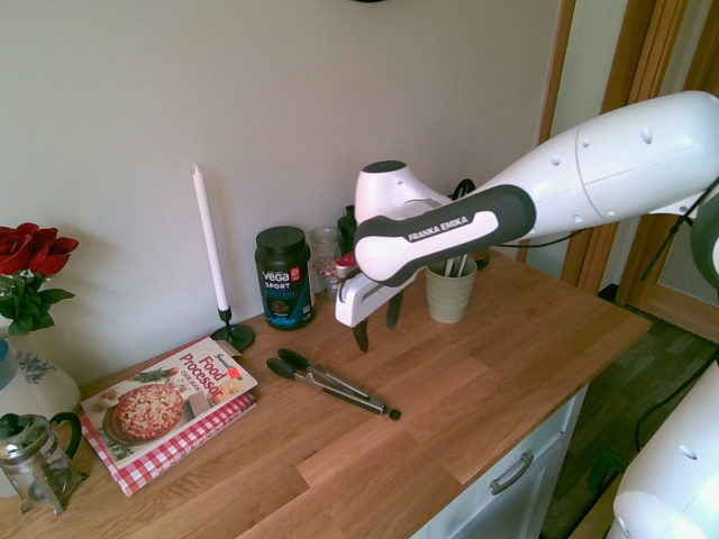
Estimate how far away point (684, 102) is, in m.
0.387
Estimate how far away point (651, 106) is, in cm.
40.1
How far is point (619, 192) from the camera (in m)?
0.423
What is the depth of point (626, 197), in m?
0.424
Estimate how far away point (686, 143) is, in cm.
38.0
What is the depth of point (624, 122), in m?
0.409
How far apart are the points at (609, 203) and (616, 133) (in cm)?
6.6
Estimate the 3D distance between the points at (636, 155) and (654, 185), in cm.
3.4
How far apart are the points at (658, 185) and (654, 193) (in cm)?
1.0
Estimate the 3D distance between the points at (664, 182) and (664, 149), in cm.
3.1
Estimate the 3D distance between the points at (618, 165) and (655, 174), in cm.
3.1
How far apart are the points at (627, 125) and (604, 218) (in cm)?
9.6
